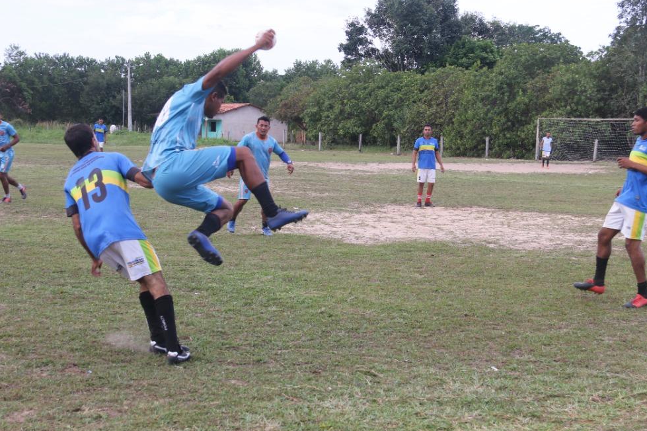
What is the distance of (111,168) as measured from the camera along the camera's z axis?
5.48 metres

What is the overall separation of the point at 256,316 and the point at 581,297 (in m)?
3.63

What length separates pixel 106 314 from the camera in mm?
6778

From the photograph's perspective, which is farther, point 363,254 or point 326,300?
point 363,254

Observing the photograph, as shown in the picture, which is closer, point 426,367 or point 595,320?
point 426,367

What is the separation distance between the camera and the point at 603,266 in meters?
7.90

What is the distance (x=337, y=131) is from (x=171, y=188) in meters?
53.5

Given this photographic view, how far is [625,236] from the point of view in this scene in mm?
7473

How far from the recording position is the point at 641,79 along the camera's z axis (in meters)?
42.5

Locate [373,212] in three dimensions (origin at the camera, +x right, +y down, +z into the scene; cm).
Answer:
(108, -6, 1541)

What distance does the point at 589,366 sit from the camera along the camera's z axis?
539cm

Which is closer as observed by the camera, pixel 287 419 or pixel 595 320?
pixel 287 419

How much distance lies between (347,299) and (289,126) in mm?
61017

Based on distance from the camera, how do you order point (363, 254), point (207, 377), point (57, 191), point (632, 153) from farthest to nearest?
point (57, 191)
point (363, 254)
point (632, 153)
point (207, 377)

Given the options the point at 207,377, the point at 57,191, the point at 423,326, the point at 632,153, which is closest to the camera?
the point at 207,377

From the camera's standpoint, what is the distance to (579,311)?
716 cm

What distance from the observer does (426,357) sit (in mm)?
5579

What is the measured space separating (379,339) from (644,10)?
43134 millimetres

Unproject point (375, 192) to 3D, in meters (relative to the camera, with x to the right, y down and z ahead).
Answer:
(1.50, -0.67, 20.38)

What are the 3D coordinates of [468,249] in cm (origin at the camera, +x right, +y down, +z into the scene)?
(221, 52, 1074)

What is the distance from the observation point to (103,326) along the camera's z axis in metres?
6.37

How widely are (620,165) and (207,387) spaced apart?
16.9 feet

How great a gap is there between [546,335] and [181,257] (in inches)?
207
